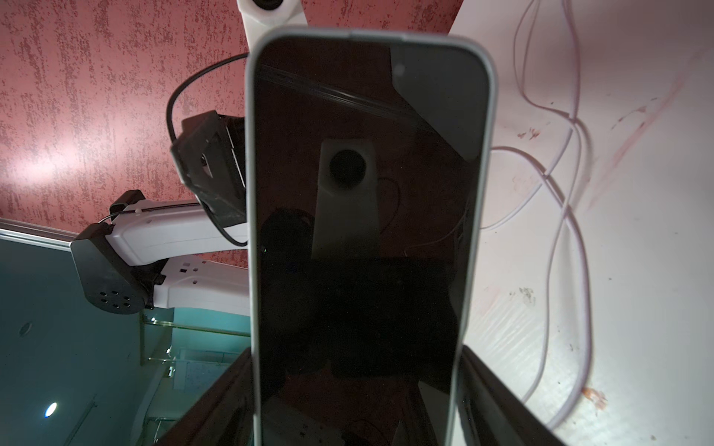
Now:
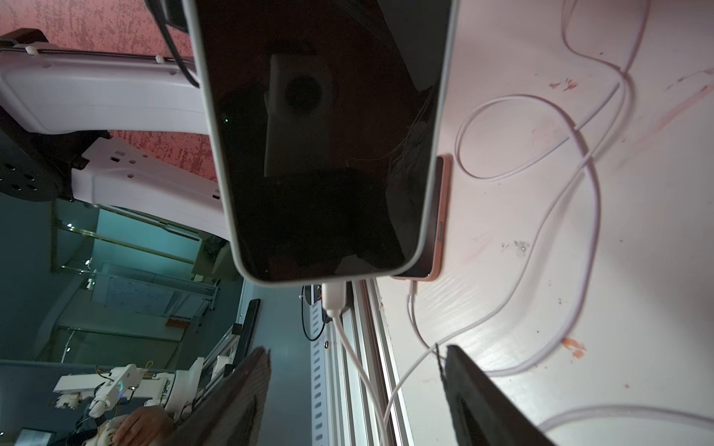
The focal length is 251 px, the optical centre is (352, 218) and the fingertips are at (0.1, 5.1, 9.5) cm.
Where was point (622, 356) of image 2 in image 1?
[639, 403]
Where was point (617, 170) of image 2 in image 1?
[589, 209]
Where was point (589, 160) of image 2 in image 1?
[567, 207]
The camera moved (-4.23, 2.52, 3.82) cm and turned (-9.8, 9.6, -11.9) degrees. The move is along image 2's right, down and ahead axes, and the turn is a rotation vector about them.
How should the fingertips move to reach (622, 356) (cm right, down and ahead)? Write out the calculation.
In image 1: (639, 403)
Lens distortion: small
With the camera's turn undone = (639, 403) rotated by (9.8, -9.6, 11.9) degrees = (507, 362)
Shift in x = 507 - 622 = -115 px
Pixels from centre = 507 - 352 = 155 px
Depth = (focal length * move right - pixels from centre * move ahead) / shift = (251 * (-4.23) - 155 * 3.82) / (-115) = (-1061.73 - 592.1) / (-115) = -1653.83 / (-115) = 14.4 cm
Right of the camera: about 15.6 cm
Down from the camera: about 7.5 cm
Offset = (right, down, depth) - fingertips = (15.6, 7.5, 14.4) - (0.1, 5.1, 9.5) = (15.5, 2.4, 4.9) cm
Between the fingers? no
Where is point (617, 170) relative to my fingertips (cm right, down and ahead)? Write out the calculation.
In image 1: (589, 209)
Lens distortion: small
With the camera's turn undone = (589, 209) rotated by (9.8, -9.6, 11.9) degrees = (522, 209)
Shift in x = 522 - 617 = -95 px
Pixels from centre = 522 - 352 = 170 px
Depth = (focal length * move right - pixels from centre * move ahead) / shift = (251 * (-4.23) - 170 * 3.82) / (-95) = (-1061.73 - 649.4) / (-95) = -1711.13 / (-95) = 18.0 cm
Right of the camera: about 19.1 cm
Down from the camera: about -3.2 cm
Offset = (right, down, depth) - fingertips = (19.1, -3.2, 18.0) - (0.1, 5.1, 9.5) = (19.0, -8.3, 8.5) cm
Between the fingers? no
